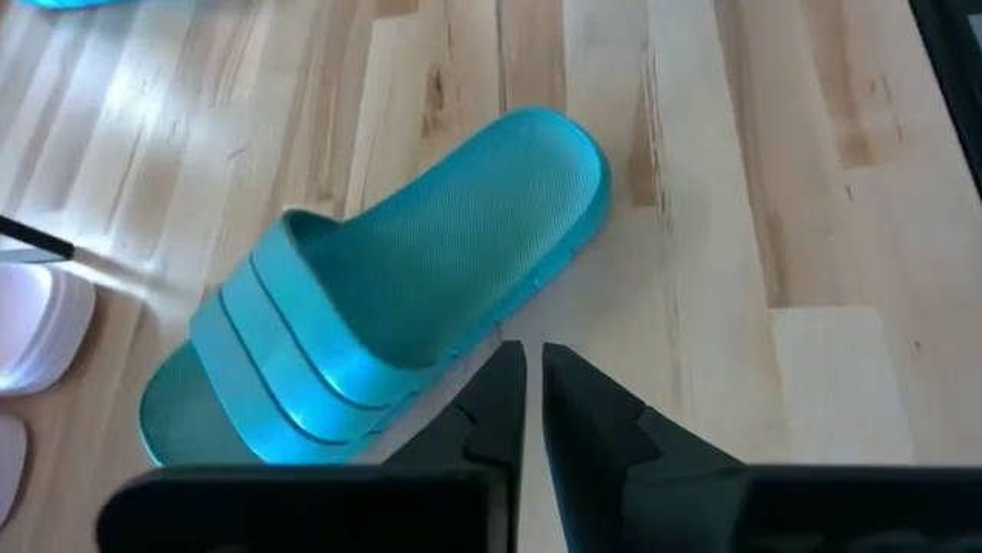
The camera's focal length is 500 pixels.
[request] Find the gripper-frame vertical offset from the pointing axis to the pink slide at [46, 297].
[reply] Down: 0.051m
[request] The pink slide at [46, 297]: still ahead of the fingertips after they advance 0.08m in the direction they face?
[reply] Yes
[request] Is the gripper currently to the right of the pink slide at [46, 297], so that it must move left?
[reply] Yes
